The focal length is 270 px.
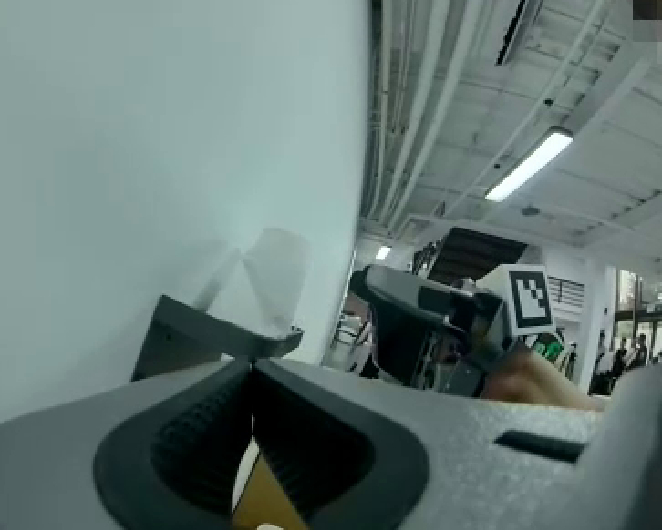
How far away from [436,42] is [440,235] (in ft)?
11.445

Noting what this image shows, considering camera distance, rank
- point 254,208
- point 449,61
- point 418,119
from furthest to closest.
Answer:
point 418,119 → point 449,61 → point 254,208

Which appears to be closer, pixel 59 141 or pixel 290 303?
pixel 59 141

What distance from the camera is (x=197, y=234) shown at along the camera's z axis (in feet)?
0.698

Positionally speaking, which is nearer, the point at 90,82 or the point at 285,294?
the point at 90,82

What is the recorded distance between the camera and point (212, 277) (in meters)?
0.260

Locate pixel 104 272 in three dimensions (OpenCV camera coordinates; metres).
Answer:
(-0.128, 0.008, 0.124)

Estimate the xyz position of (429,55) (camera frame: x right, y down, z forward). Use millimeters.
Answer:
(617, -1113, 1308)

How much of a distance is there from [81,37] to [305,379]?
0.567ft

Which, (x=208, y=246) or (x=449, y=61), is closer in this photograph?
(x=208, y=246)

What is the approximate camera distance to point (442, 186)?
3.421 meters

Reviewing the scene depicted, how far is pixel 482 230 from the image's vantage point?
154.35 inches

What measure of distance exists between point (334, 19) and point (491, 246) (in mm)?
4396

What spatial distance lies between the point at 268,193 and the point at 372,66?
1724 mm

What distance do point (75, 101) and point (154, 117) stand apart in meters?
0.055

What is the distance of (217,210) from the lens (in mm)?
234

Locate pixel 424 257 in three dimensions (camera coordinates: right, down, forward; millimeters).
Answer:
(1637, -111, 5011)

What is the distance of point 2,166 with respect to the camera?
0.052 m

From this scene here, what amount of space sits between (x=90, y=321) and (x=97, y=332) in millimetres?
11

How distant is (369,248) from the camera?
5.311 metres

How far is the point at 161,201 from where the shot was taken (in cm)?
15.6

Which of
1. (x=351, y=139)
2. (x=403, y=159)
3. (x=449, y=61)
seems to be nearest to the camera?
(x=351, y=139)

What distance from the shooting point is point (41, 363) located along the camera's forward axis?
9.1 cm
